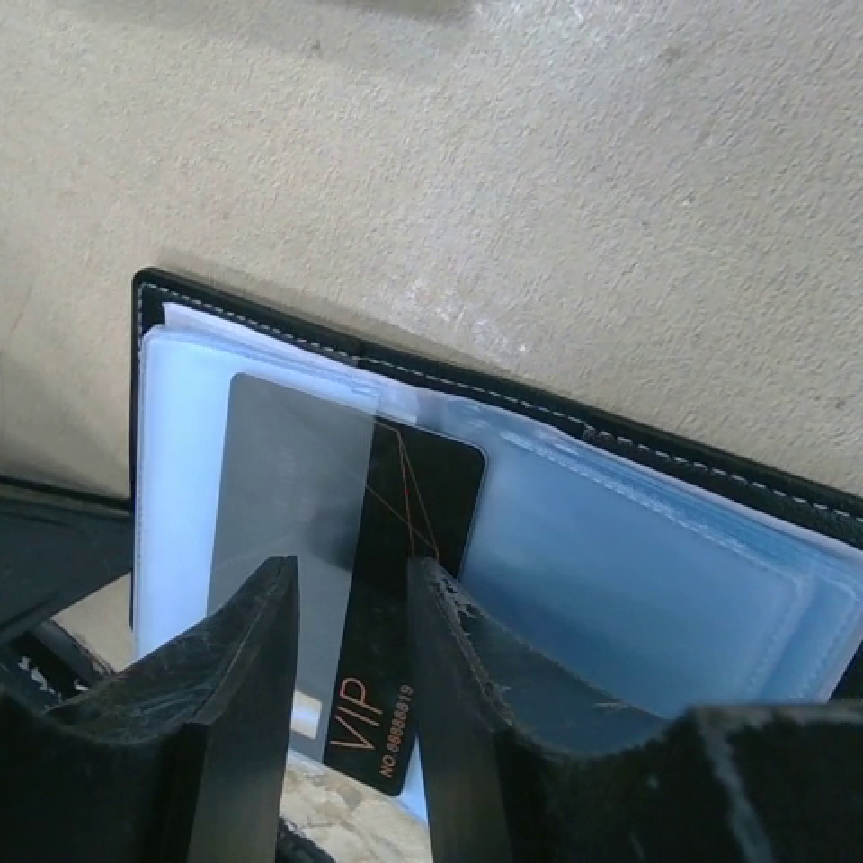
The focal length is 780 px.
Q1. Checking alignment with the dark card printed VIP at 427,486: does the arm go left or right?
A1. Right

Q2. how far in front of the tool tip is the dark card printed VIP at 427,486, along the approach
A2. ~1.4 cm

